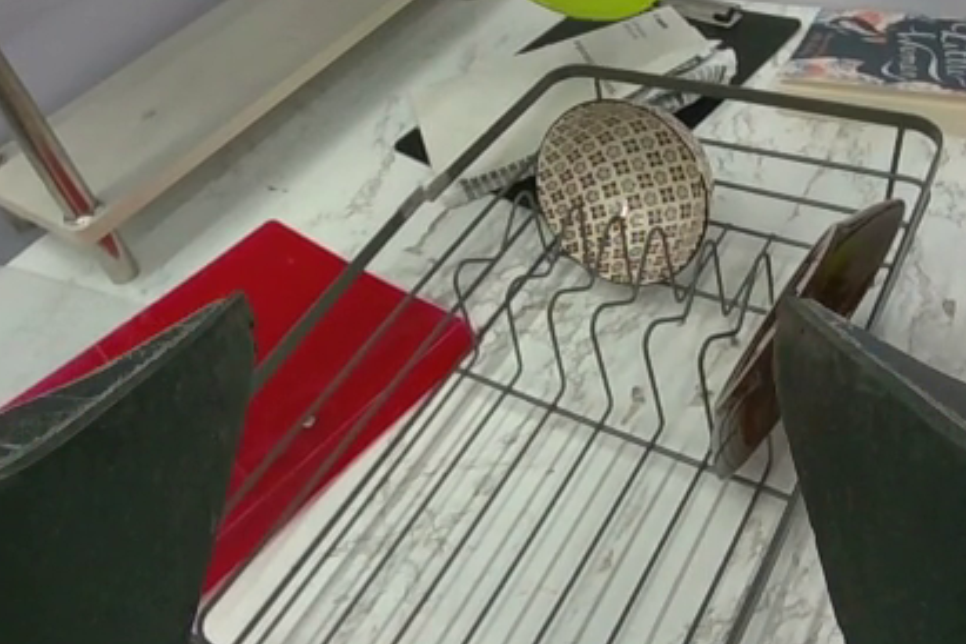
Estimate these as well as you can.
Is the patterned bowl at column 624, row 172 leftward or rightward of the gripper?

right

